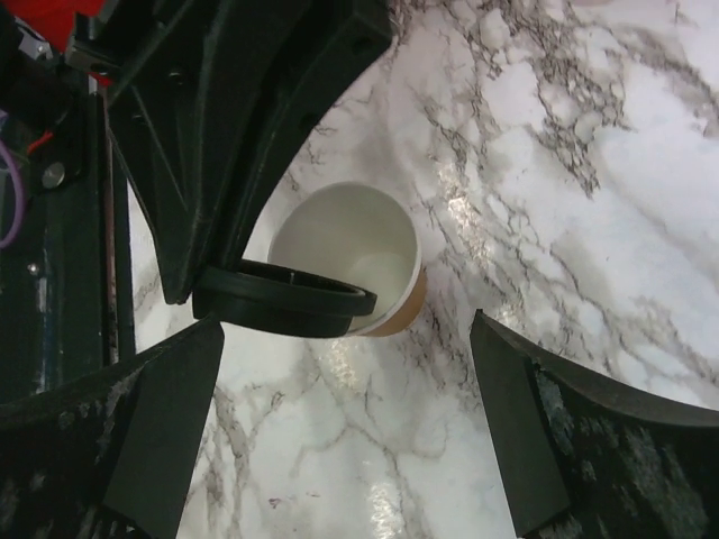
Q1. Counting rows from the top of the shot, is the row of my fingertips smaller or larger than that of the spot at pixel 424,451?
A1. Smaller.

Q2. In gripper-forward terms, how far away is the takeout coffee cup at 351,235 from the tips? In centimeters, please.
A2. About 12.7 centimeters.

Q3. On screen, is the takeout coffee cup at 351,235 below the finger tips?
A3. No.

